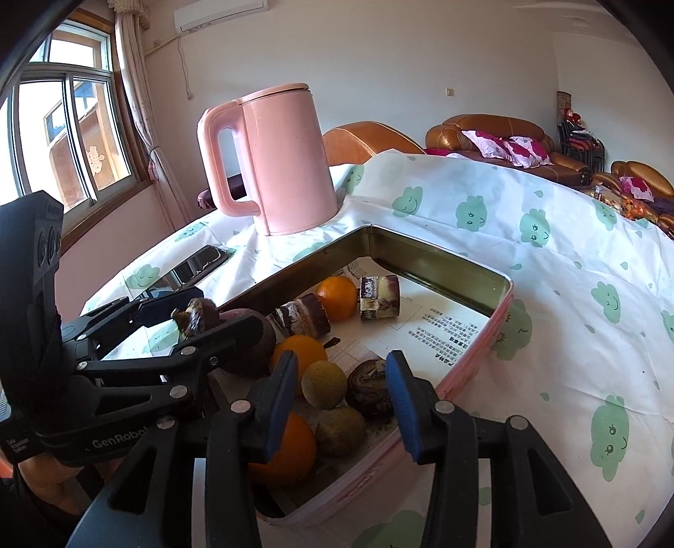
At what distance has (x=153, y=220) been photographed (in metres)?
1.523

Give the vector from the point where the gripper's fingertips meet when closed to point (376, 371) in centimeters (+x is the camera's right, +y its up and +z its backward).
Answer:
(1.9, -1.0, -1.2)

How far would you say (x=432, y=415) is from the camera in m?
0.072

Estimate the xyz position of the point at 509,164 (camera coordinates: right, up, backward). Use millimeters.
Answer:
(1481, 1102, -1704)

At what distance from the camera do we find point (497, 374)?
145mm

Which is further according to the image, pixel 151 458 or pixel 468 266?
pixel 468 266

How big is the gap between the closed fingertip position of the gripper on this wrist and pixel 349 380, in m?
0.023

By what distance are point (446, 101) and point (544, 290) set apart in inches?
113.49

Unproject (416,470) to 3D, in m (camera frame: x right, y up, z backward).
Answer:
(0.042, -0.098, -0.112)

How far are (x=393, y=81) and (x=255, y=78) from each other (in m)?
1.278

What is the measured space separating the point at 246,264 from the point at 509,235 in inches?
13.18

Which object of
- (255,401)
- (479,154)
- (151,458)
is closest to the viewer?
(151,458)

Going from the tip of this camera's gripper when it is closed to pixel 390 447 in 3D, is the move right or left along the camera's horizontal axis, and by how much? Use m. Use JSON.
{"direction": "right", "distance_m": 0.020}

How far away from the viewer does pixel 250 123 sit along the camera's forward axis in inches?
10.65

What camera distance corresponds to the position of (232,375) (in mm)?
180

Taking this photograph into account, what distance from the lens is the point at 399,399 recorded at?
0.090 metres

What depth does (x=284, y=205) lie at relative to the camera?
1.128ft

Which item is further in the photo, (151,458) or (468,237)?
(468,237)

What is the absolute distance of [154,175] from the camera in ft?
4.761

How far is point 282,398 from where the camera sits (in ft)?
0.280

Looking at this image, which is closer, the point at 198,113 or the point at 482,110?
the point at 198,113

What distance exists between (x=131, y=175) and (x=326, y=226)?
199.8cm

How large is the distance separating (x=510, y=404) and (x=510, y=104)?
3.710 m

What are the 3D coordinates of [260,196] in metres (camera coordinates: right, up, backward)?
(-0.114, 0.133, -0.338)

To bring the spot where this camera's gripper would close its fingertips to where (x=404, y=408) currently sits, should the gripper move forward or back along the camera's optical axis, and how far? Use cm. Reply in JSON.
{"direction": "back", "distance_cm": 4.6}

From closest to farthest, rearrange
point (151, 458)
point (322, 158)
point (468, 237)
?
point (151, 458)
point (468, 237)
point (322, 158)
